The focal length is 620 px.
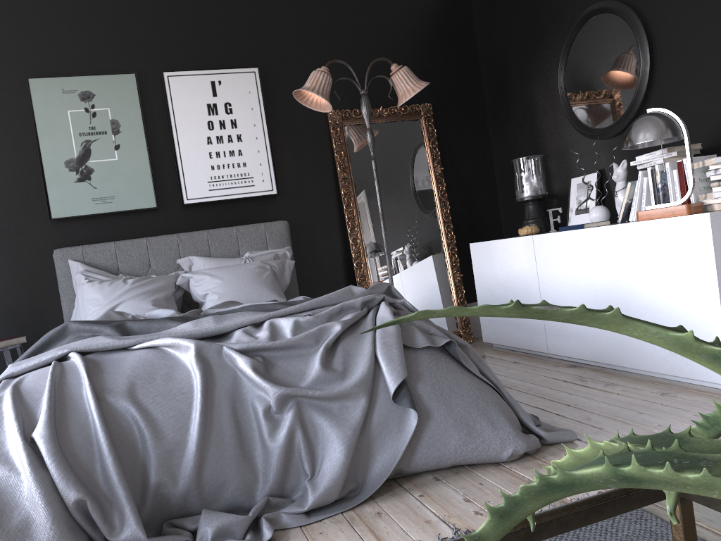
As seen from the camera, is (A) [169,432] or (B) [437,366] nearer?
(A) [169,432]

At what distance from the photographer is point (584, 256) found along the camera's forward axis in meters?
3.88

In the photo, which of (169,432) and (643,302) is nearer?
(169,432)

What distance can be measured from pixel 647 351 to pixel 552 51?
259cm

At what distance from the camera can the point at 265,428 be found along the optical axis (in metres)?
2.37

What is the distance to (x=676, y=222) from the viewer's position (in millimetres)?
3154

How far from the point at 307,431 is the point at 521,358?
2568 millimetres

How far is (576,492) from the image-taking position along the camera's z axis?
23 centimetres

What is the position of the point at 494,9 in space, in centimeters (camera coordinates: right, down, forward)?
(119, -242, 552)

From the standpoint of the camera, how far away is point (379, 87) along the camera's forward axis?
5.56 metres

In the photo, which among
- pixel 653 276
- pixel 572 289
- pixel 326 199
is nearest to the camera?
pixel 653 276

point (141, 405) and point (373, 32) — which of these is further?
point (373, 32)

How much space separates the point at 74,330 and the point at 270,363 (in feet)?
3.40

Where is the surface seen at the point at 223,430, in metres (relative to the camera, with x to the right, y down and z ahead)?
(-0.52, 0.55, 2.36)

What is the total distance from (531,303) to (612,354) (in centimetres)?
84

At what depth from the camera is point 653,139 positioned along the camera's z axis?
127 inches

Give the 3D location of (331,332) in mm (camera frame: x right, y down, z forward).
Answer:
(-124, 211, 2641)

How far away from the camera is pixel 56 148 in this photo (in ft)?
15.4

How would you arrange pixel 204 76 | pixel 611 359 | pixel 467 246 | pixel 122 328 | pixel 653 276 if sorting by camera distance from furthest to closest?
pixel 467 246 → pixel 204 76 → pixel 611 359 → pixel 653 276 → pixel 122 328

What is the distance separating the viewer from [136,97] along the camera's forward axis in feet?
16.0

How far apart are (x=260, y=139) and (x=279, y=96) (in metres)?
0.43

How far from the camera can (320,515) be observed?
228cm

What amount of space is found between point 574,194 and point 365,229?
173 cm
